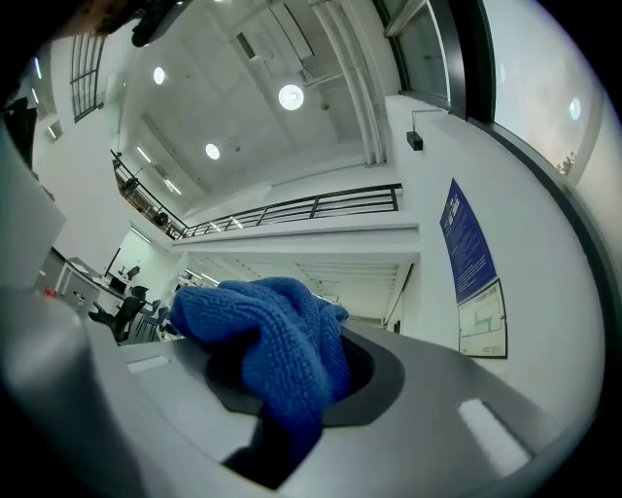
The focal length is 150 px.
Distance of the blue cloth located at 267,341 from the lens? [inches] ~2.4 in
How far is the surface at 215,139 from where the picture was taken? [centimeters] ~352.0 cm
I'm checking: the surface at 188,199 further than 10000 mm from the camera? No
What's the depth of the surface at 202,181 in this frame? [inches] ~191.2 in
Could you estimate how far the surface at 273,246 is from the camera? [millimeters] ~2113 mm
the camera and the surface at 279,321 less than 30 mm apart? No
